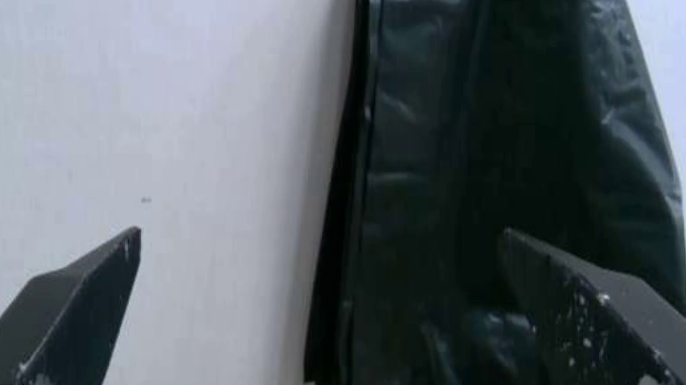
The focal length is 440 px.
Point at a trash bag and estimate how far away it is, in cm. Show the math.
Pixel: (502, 108)
Edge pixels: (333, 164), (675, 170)
Apparent size = √((675 − 333)² + (170 − 164)²) = 342 px
Actual size ≈ 28.2 cm
Distance = focal length × actual size ÷ apparent size = 440 × 28.2 ÷ 342 = 36.3 cm
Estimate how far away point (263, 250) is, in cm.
38.8
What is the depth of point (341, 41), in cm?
37.1
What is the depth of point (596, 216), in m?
0.356
